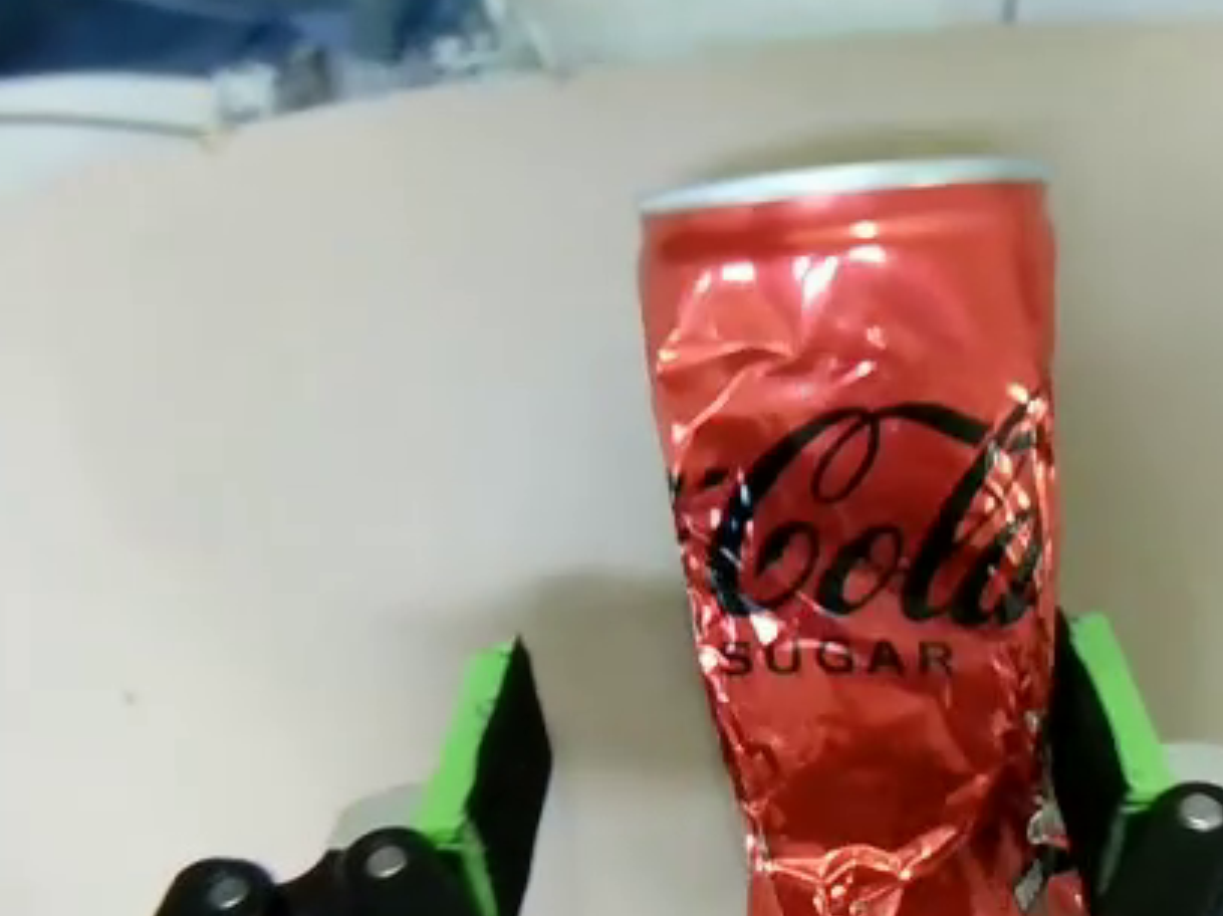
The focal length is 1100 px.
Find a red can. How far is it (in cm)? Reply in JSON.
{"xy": [850, 317], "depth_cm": 11.4}
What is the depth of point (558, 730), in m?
0.17
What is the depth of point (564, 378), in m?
0.16
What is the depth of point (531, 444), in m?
0.16
